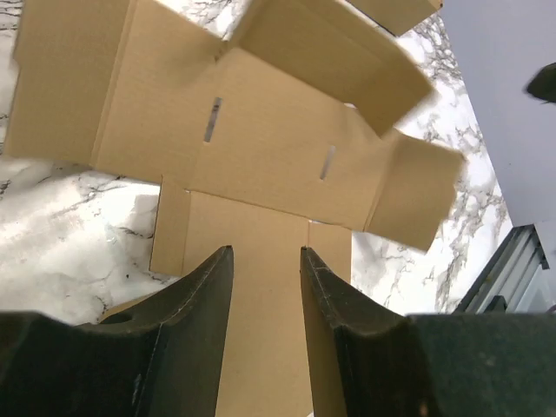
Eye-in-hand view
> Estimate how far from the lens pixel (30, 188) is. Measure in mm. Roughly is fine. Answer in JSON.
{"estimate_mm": 178}
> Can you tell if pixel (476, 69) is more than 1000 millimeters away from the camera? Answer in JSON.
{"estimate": false}
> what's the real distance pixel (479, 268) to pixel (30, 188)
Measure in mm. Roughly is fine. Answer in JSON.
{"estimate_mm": 523}
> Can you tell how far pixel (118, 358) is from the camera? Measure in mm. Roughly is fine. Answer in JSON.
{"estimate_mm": 48}
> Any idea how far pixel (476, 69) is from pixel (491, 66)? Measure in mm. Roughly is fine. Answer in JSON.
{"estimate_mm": 22}
